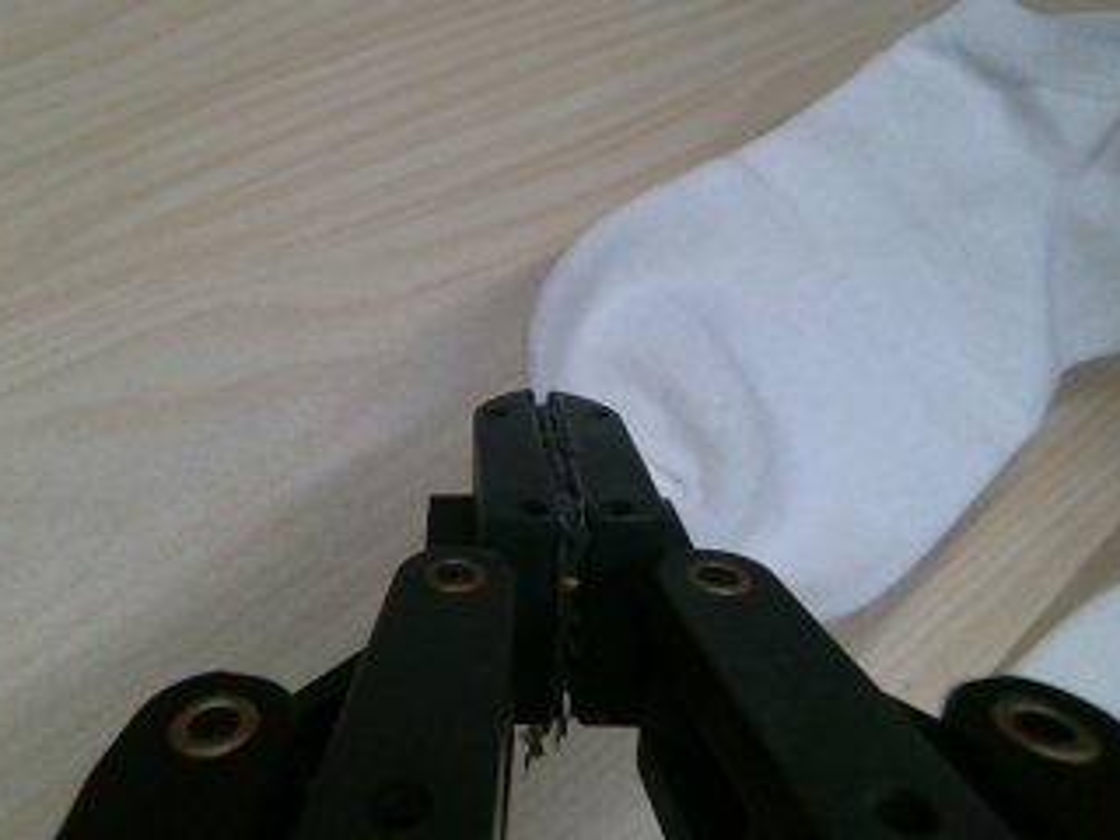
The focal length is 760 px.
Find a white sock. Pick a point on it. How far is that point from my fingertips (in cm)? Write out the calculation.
Where the fingertips would meet: at (541, 470), depth ≈ 11.4 cm
White sock: at (827, 309), depth ≈ 14.3 cm
Ahead = object depth − fingertip depth = 14.3 − 11.4 = 2.9 cm
Right of the fingertips ≈ 5.7 cm
Down from the fingertips ≈ -2.8 cm
Distance = √(ahead² + right² + down²) = √(2.9² + 5.7² + (-2.8)²) = 7.0 cm
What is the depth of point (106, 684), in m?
0.120
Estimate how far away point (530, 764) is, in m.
0.124
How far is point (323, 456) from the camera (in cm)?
14.2
